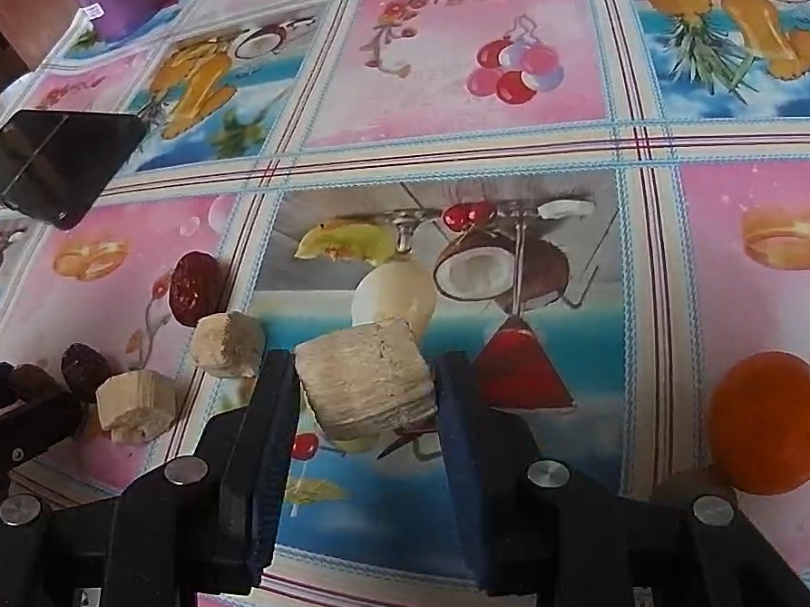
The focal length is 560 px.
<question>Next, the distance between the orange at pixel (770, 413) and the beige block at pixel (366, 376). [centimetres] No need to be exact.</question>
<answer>Roughly 9 cm in a straight line.</answer>
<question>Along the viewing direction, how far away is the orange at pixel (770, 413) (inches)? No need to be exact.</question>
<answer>It's 3 in away.</answer>
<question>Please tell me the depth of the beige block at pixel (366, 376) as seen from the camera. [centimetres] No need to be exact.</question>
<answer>11 cm.</answer>
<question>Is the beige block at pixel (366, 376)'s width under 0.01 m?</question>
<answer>No.</answer>
